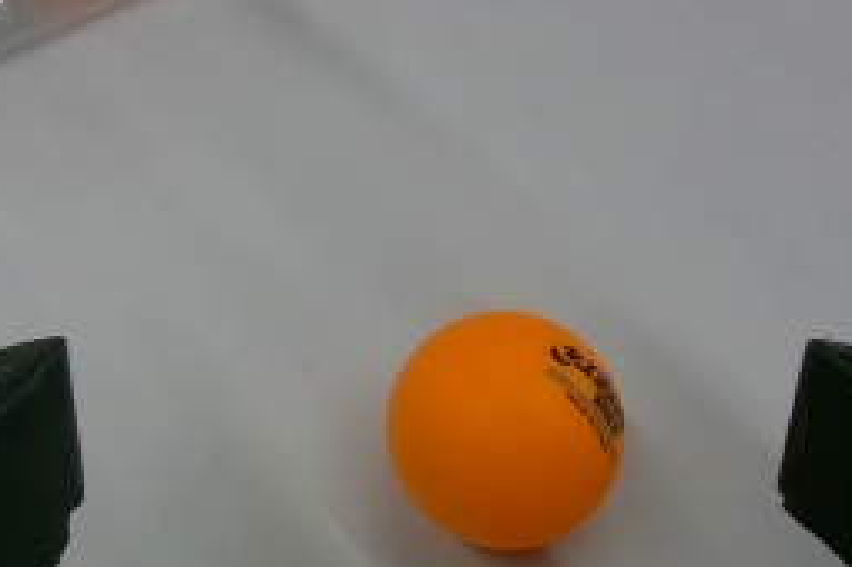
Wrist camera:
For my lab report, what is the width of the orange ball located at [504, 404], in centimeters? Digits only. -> 3.7
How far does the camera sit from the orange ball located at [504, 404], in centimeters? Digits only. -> 10.8
